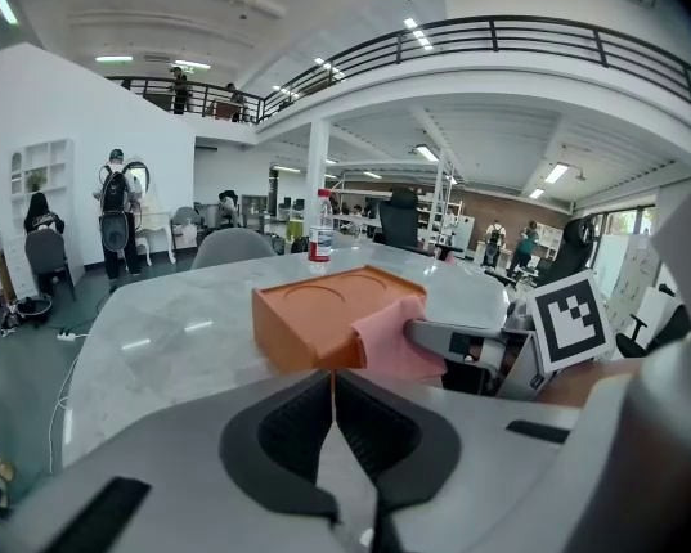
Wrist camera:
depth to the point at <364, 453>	8 cm
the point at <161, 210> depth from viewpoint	202 cm
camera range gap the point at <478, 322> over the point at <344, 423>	30 cm
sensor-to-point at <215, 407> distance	6 cm
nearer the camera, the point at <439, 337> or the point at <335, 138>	the point at <439, 337>
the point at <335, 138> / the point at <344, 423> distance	466 cm
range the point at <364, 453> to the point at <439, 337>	13 cm
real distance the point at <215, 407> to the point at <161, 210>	337 cm
